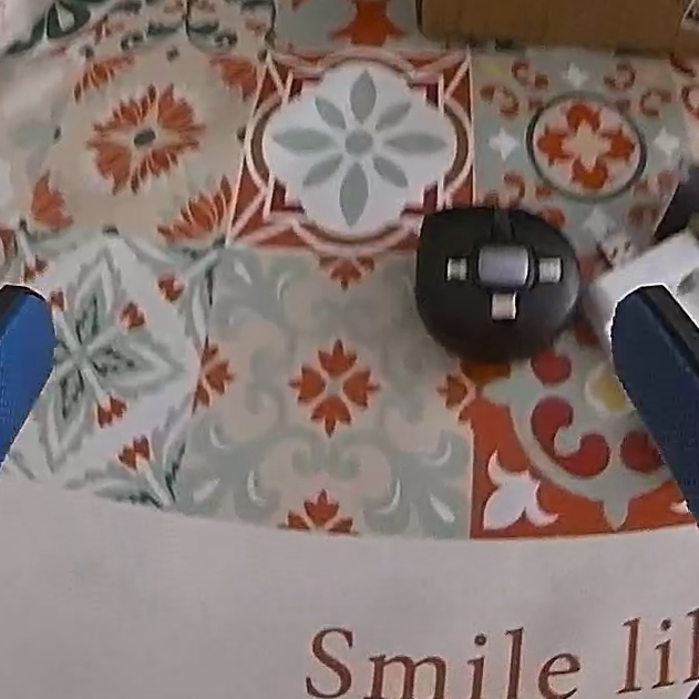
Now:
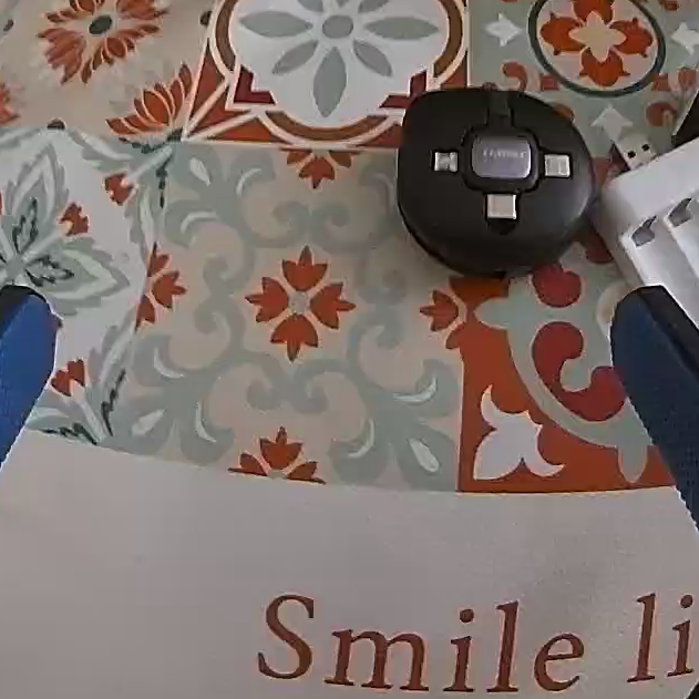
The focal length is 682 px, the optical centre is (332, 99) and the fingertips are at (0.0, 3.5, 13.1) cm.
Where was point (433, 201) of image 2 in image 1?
[446, 300]
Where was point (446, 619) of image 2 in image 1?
[464, 644]
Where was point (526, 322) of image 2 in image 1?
[525, 398]
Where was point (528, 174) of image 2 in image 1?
[526, 278]
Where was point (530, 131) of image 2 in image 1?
[527, 243]
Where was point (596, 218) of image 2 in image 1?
[584, 308]
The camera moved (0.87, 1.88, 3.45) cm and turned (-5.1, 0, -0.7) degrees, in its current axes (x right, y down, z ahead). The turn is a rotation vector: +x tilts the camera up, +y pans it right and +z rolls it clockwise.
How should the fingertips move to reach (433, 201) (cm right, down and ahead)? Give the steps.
In image 1: (446, 300)
Lens distortion: too large to triangulate
Depth ~ 17.3 cm
Right of the camera = (x - centre x) * depth / focal length = (433 - 332) * 17.3 / 682 = 2.6 cm
Down from the camera = (y - centre y) * depth / focal length = (201 - 99) * 17.3 / 682 = 2.6 cm
Offset = (right, down, depth) - fingertips = (2.6, 2.6, 17.3) - (0.0, 3.5, 13.1) = (2.6, -0.9, 4.2) cm
Between the fingers? no
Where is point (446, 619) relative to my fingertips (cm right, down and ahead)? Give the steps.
In image 1: (464, 644)
Lens distortion: too large to triangulate
Depth ~ 13.1 cm
Right of the camera ~ 2.8 cm
Down from the camera ~ 12.9 cm
Offset = (right, down, depth) - fingertips = (2.8, 12.9, 13.1) - (0.0, 3.5, 13.1) = (2.8, 9.4, 0.0) cm
Between the fingers? no
